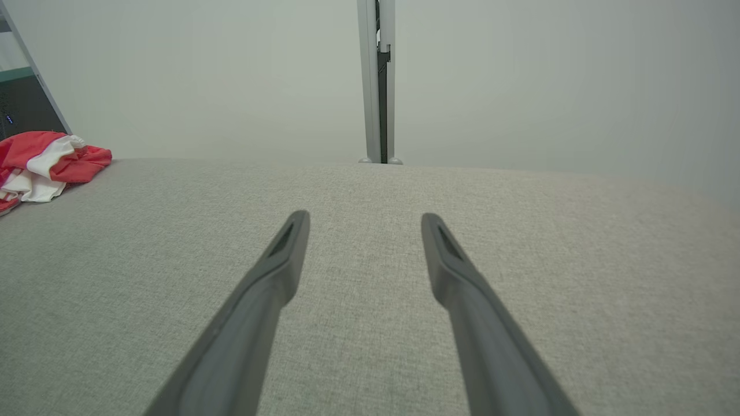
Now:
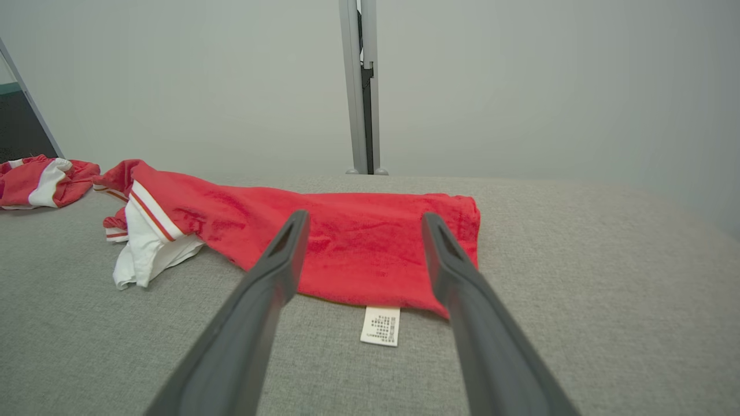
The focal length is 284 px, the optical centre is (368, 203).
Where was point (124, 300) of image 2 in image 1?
[131, 291]
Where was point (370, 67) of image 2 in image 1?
[387, 50]
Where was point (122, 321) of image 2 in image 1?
[129, 314]
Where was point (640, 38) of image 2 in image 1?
[677, 23]
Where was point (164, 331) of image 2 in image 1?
[172, 326]
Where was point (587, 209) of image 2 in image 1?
[622, 205]
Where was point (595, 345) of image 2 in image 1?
[640, 357]
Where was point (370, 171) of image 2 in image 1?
[383, 160]
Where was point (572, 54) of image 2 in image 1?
[604, 39]
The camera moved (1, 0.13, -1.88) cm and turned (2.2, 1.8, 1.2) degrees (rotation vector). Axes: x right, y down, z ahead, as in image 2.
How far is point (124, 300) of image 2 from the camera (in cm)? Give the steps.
Match in image 1: (131, 291)
Lens distortion: too large to triangulate
Depth by eye: about 23.4 cm
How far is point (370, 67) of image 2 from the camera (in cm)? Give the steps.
Match in image 1: (387, 50)
Lens distortion: small
With the camera's turn undone = (387, 50) rotated by (-2.2, -1.8, -1.2) degrees = (375, 64)
Disparity in x = 375 - 370 = 5 px, too small to triangulate
Depth by eye: about 64.2 cm
